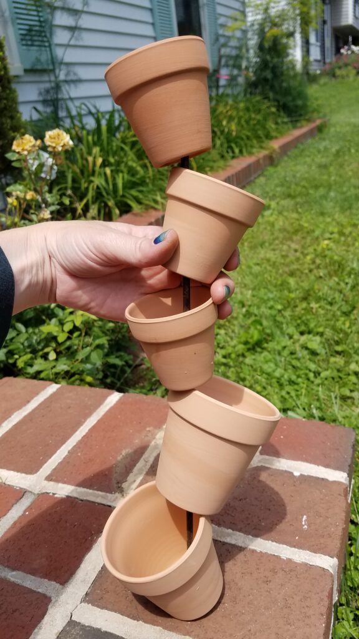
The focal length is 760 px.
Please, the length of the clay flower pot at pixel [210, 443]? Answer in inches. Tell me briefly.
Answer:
Around 3.6 inches long.
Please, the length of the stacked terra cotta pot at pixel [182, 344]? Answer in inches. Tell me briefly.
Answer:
Around 15.4 inches long.
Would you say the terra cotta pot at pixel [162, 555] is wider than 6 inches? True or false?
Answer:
false
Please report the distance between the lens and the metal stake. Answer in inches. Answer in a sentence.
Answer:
I'd estimate 20.8 inches.
